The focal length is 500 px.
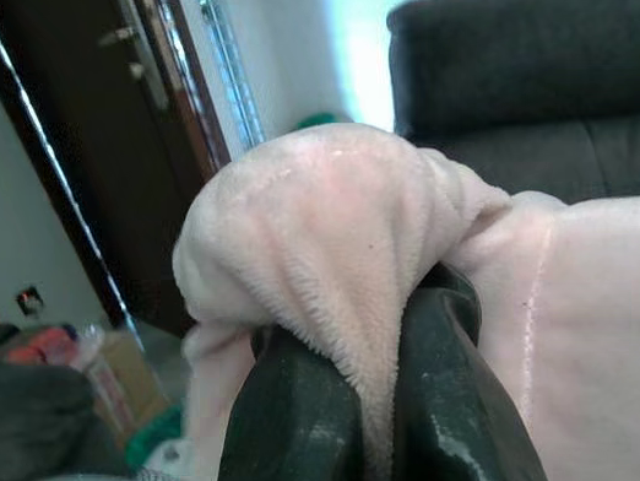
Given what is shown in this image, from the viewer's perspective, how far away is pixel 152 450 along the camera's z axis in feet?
3.274

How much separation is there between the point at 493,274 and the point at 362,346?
0.177 ft

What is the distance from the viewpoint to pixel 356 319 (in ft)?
0.205

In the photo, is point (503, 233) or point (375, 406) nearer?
point (375, 406)

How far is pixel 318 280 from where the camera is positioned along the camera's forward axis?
6.4 cm

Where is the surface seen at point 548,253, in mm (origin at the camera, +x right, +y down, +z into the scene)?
(50, 3, 108)

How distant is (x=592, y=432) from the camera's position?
0.298ft

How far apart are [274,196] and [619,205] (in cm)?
8.6

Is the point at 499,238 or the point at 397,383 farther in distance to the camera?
the point at 499,238

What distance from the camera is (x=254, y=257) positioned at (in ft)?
0.220

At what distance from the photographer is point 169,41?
1179mm

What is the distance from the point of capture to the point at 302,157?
0.073 meters

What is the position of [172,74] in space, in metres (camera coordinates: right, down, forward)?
(-0.351, -0.394, 1.185)

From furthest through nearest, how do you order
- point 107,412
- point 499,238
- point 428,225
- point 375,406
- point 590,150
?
point 107,412 → point 590,150 → point 499,238 → point 428,225 → point 375,406

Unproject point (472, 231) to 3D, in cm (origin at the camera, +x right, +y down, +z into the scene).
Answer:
(3.2, -0.2, 10.5)

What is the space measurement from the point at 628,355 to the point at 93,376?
1.077m

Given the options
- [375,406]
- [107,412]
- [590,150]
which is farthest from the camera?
[107,412]

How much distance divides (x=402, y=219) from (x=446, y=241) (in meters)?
0.017

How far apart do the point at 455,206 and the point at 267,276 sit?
4.4 cm

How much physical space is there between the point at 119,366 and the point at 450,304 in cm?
112.8

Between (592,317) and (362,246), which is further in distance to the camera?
(592,317)

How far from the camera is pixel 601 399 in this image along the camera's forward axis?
9.3 centimetres

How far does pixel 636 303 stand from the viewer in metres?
0.096
